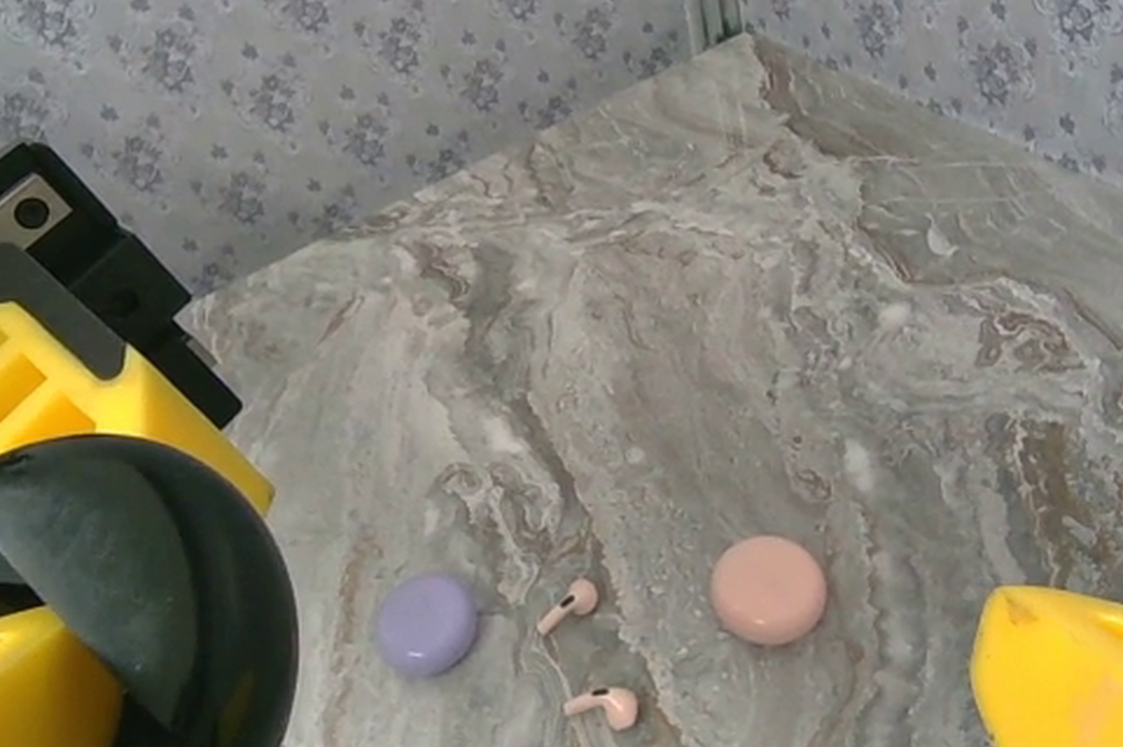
For a 9 centimetres opening, is the pink disc near (769, 589) narrow enough?

Yes.

Which sits further from the lens, the lilac disc near (426, 624) or the table near (907, 341)?

The table.

